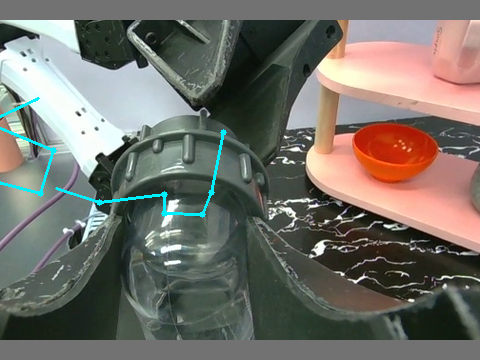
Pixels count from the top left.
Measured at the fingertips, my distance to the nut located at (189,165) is 0.026 m.
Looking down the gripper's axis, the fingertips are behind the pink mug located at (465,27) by 0.277 m.
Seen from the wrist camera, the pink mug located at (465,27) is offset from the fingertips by 0.284 m to the right.
